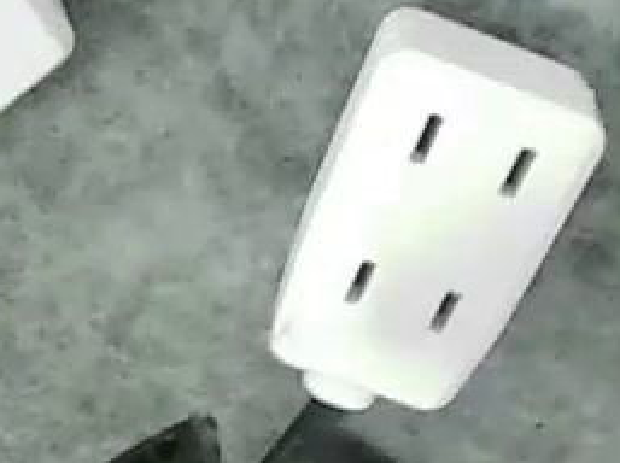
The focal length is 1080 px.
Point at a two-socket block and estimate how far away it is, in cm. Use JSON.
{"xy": [442, 211], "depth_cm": 13.9}
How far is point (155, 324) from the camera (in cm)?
17.3
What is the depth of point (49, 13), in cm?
13.7
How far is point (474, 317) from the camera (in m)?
0.147
